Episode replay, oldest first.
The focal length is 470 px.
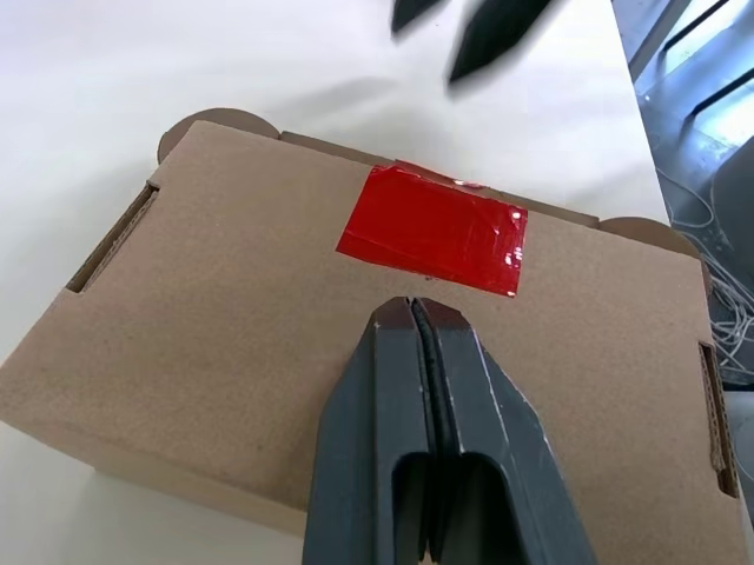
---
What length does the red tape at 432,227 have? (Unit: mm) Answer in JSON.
{"result_mm": 45}
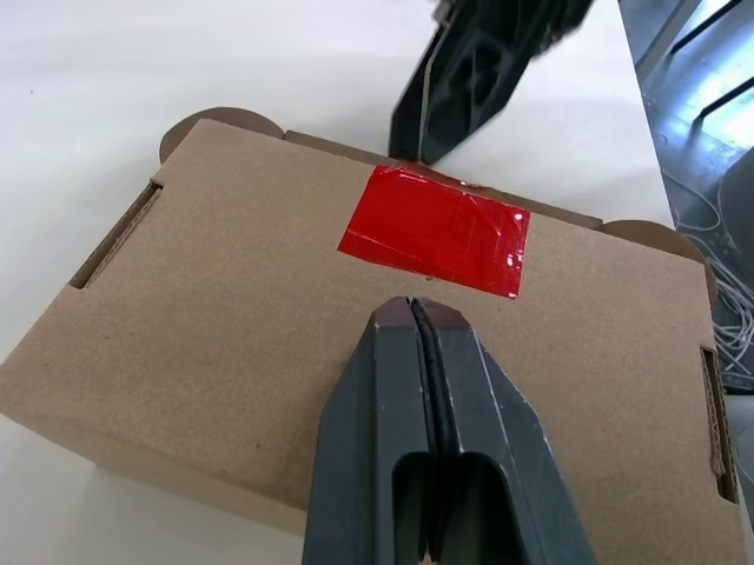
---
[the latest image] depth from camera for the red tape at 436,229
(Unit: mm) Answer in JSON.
{"result_mm": 120}
